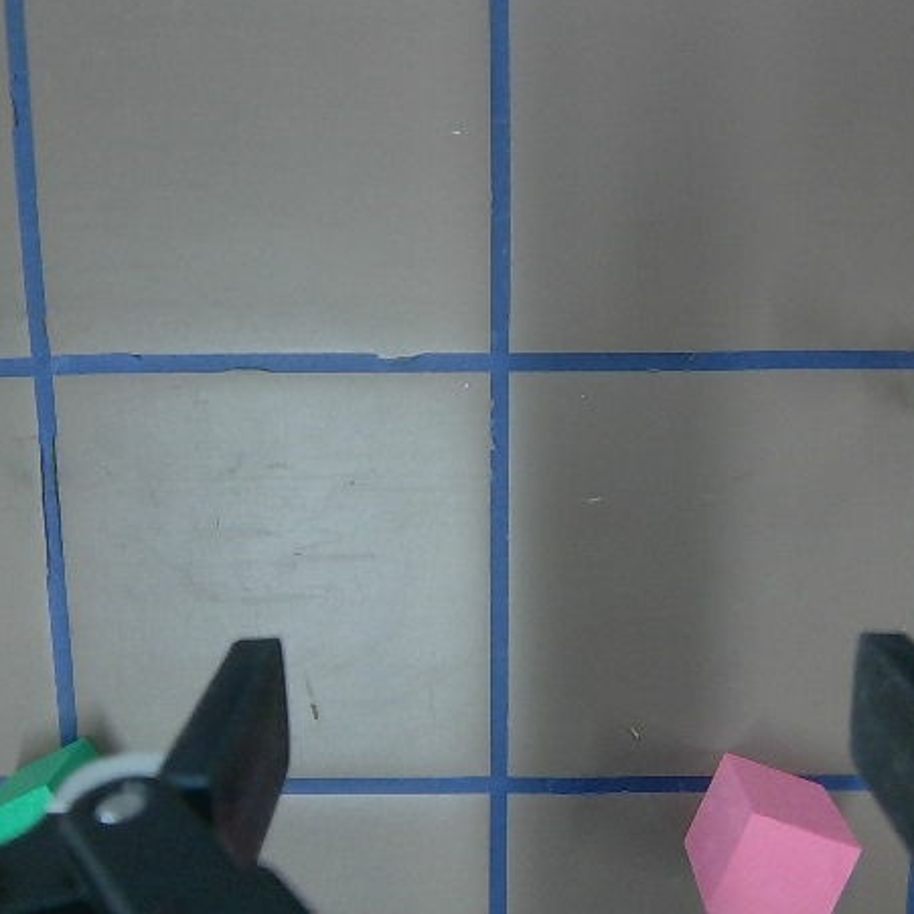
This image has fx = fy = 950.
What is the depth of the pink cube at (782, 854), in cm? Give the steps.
Actual size ≈ 8.4 cm
Opposite edges: (694, 824), (848, 877)
Size in the image = √((848 − 694)² + (877 − 824)²) = 163 px
Depth = focal length × actual size / size in the image = 950 × 8.4 / 163 = 49.0 cm
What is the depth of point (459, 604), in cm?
51.3
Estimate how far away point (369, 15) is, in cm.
46.3
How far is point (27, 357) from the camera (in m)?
0.491
